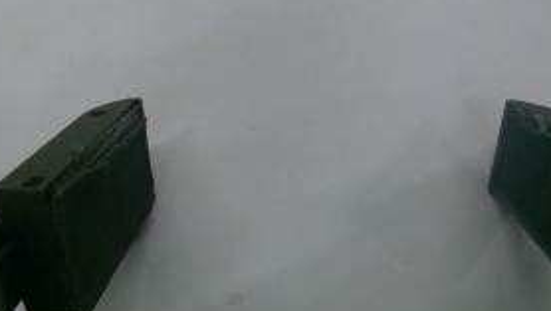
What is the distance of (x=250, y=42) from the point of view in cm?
12.2

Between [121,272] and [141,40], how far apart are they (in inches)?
2.49

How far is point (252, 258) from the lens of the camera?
10.1 centimetres

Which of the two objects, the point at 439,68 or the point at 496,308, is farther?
the point at 439,68

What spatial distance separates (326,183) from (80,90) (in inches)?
2.77

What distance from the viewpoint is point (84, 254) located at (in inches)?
2.84

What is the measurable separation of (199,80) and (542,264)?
0.097 meters

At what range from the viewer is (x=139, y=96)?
0.384 ft

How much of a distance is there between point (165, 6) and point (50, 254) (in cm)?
8.4

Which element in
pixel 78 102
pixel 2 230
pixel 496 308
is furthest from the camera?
pixel 78 102

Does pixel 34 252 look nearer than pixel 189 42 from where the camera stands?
Yes

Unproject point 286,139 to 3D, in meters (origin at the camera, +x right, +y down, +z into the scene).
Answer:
(0.003, -0.004, 0.111)

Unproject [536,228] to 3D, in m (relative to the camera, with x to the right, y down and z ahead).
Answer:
(0.050, 0.014, 0.080)

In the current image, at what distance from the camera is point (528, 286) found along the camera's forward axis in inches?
3.84

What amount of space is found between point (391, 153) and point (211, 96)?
0.050 metres

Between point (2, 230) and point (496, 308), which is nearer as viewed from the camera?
point (2, 230)

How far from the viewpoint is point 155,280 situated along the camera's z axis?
0.100m

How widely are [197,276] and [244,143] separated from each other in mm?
34

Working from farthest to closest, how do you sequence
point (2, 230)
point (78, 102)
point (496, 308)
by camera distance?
point (78, 102) > point (496, 308) > point (2, 230)

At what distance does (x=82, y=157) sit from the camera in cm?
7.2

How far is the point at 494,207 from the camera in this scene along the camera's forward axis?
0.342 feet

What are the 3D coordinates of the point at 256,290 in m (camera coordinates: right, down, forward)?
(-0.004, 0.030, 0.099)

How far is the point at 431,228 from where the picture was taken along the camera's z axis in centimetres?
10.3
